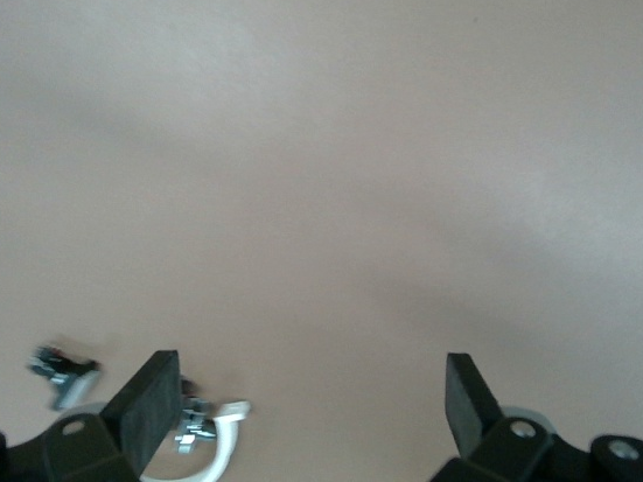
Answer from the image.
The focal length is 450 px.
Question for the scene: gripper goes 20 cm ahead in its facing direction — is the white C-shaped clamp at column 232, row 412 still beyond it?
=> yes
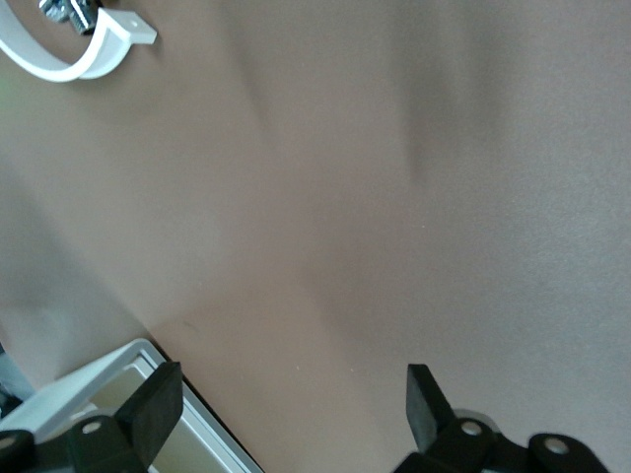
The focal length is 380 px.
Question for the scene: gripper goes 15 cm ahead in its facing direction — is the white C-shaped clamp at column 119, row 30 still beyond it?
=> no
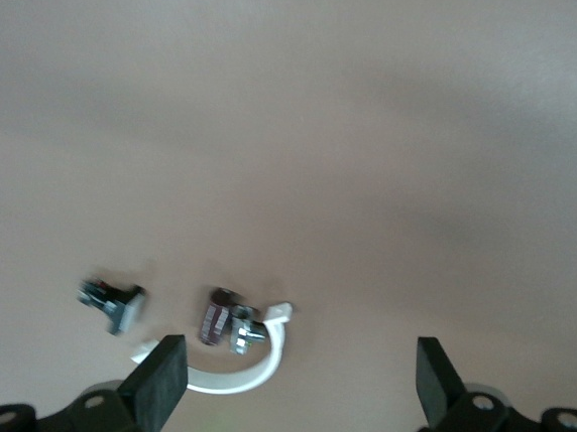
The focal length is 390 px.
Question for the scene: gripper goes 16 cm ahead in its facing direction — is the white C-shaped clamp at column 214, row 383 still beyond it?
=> yes
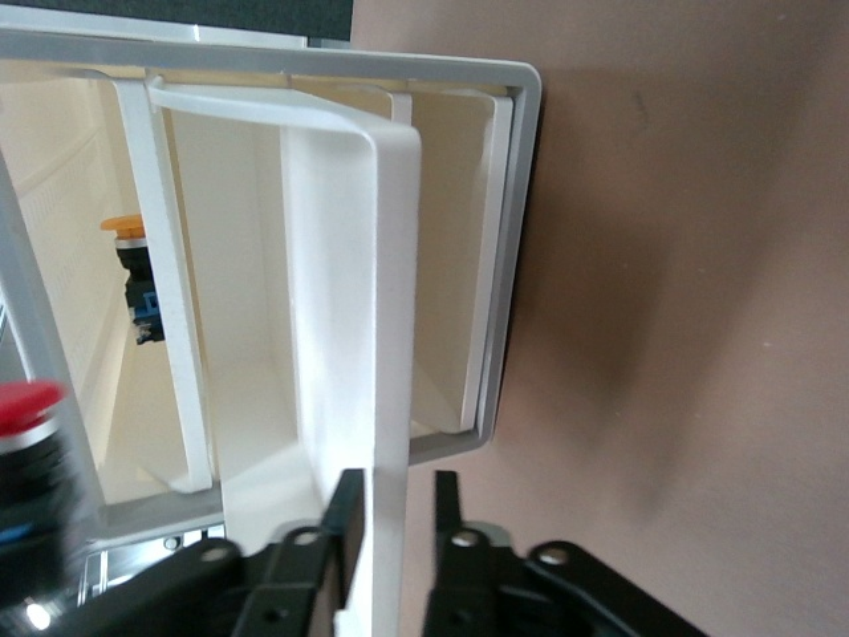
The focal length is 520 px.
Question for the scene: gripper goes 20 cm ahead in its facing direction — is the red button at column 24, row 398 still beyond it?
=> no
